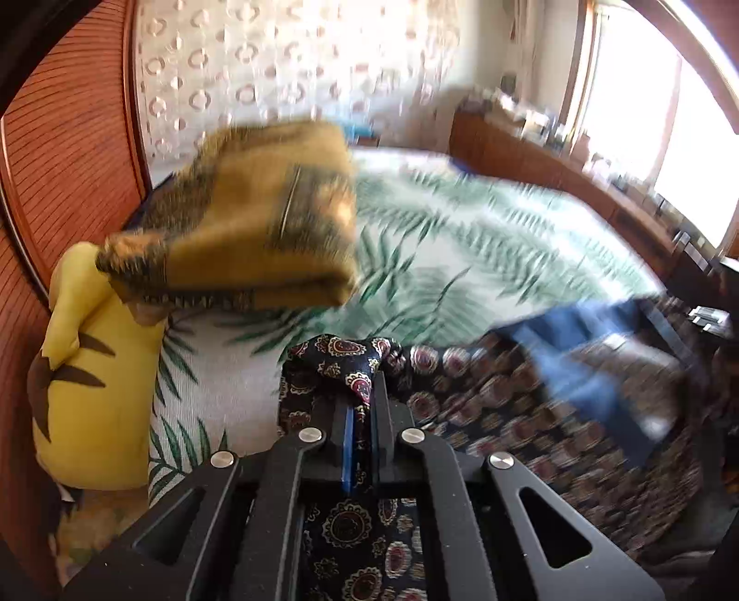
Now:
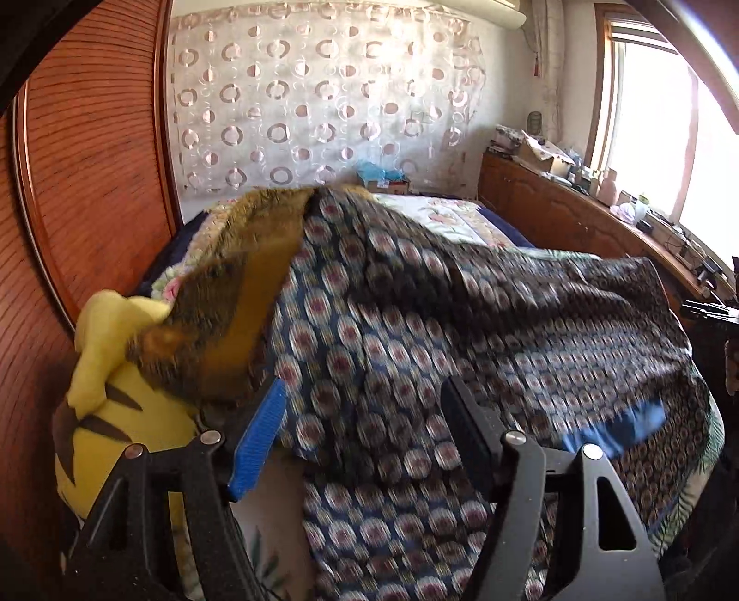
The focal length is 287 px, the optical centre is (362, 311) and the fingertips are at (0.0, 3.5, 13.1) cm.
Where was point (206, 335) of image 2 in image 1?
[176, 233]
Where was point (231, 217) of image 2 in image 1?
[203, 150]
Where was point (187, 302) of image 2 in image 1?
[158, 214]
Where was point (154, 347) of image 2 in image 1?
[124, 248]
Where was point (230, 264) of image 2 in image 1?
[201, 174]
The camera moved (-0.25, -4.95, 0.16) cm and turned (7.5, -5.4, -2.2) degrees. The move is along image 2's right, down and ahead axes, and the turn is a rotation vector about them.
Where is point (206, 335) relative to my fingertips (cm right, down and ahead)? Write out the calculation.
Same point in image 1: (176, 233)
Lens distortion: too large to triangulate
Estimated depth ≈ 16.8 cm
Right of the camera ≈ -10.2 cm
Down from the camera ≈ 1.6 cm
From the fingertips = (right, down, depth) − fingertips = (-10.2, 1.6, 16.8) − (0.0, 3.5, 13.1) = (-10.2, -1.9, 3.7) cm
If I closed now, would that point be between the fingertips? no
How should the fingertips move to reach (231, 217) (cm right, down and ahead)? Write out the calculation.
Same point in image 1: (203, 150)
Lens distortion: too large to triangulate
Estimated depth ≈ 29.1 cm
Right of the camera ≈ -14.9 cm
Down from the camera ≈ -10.7 cm
From the fingertips = (right, down, depth) − fingertips = (-14.9, -10.7, 29.1) − (0.0, 3.5, 13.1) = (-14.9, -14.2, 16.0) cm
If I closed now, would that point be between the fingertips? no
